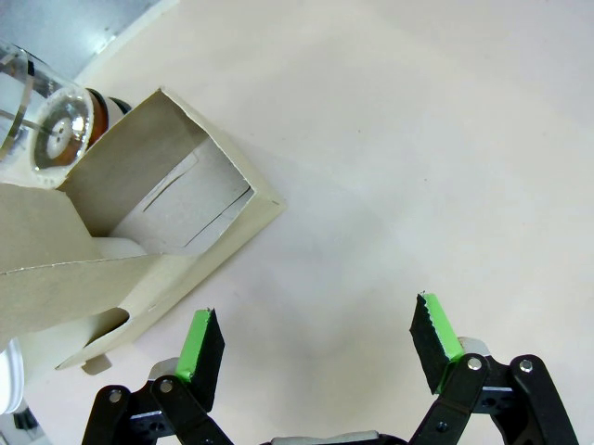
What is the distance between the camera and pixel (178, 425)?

approximately 0.074 metres

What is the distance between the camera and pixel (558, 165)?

approximately 0.212 metres

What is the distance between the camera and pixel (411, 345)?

approximately 0.224 metres

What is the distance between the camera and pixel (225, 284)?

approximately 0.247 metres

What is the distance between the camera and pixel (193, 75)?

approximately 0.261 metres

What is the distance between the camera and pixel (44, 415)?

approximately 0.273 metres

